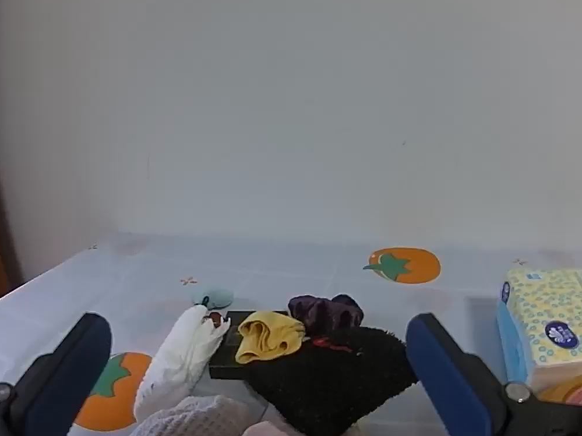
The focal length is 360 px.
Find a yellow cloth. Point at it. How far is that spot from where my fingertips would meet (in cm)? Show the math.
Where the fingertips would meet: pixel (256, 306), depth ≈ 13.1 cm
Yellow cloth: pixel (268, 333), depth ≈ 23.5 cm
Forward = object depth - fingertip depth = 23.5 - 13.1 = 10.4 cm
Right of the fingertips ≈ 0.8 cm
Down from the fingertips ≈ 4.7 cm
Distance = √(forward² + right² + down²) = √(10.4² + 0.8² + 4.7²) = 11.4 cm
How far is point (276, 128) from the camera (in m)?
0.447
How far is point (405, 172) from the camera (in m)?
0.410
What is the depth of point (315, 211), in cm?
46.6
